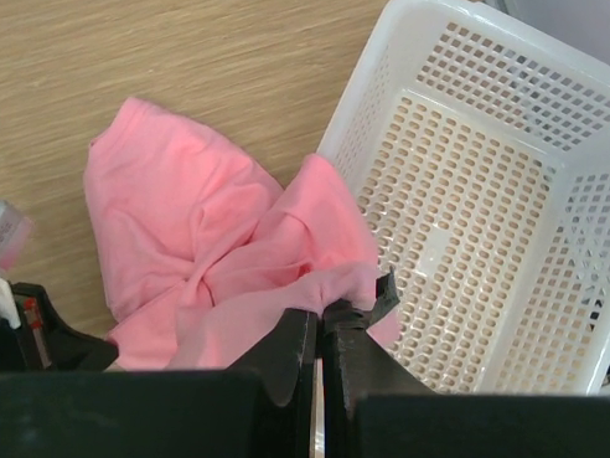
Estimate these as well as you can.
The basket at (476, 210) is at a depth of 460mm.
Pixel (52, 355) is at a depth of 330mm.
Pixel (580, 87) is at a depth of 381mm.
